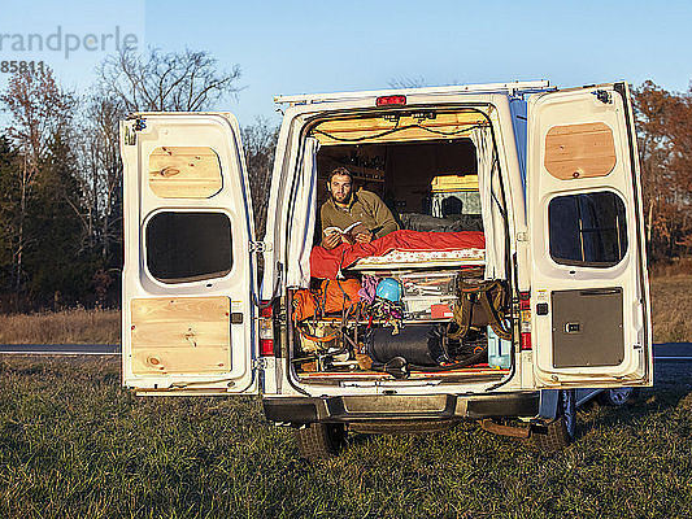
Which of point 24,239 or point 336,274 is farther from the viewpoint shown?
point 24,239

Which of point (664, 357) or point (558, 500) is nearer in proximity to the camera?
point (558, 500)

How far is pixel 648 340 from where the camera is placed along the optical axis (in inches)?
249

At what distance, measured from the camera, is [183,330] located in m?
6.93

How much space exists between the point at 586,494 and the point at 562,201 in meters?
1.91

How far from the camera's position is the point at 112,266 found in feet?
139

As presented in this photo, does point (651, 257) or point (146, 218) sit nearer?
point (146, 218)

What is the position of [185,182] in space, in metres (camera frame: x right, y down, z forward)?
(-1.12, -0.54, 7.01)

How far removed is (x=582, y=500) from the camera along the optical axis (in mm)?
6057

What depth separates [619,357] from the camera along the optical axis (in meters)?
6.33

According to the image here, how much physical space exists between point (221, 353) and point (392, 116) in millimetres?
2301

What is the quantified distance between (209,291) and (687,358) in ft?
29.9

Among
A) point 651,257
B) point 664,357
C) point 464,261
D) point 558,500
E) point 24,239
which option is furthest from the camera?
point 651,257

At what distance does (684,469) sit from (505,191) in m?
2.21

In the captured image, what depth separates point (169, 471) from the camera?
23.6ft

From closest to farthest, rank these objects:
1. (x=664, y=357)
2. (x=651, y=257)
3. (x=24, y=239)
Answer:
1. (x=664, y=357)
2. (x=24, y=239)
3. (x=651, y=257)

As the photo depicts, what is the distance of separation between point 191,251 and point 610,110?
2.97m

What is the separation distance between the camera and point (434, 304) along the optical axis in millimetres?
7919

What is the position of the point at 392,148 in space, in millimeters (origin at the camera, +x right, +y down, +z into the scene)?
(524, -1245, 11356)

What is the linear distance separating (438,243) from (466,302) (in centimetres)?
76

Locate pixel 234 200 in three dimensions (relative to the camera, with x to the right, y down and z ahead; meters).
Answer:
(-0.77, -0.41, 6.96)

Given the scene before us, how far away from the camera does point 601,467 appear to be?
6.90m

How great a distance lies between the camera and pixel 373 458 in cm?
777
